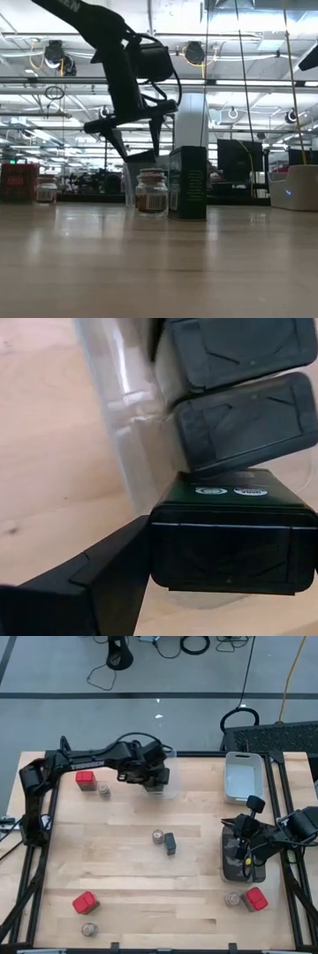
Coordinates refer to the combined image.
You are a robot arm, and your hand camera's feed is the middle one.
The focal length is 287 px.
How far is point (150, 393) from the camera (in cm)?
18.2
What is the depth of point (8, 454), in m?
0.169
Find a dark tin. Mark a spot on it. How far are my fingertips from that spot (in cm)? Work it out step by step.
Where the fingertips would meet: pixel (226, 530), depth ≈ 11.0 cm
Dark tin: pixel (230, 538), depth ≈ 8.9 cm
Forward = object depth − fingertip depth = 8.9 − 11.0 = -2.1 cm
Right of the fingertips ≈ -0.1 cm
Down from the fingertips ≈ -0.1 cm
Distance = √(forward² + right² + down²) = √((-2.1)² + (-0.1)² + (-0.1)²) = 2.1 cm
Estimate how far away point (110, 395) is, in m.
0.177
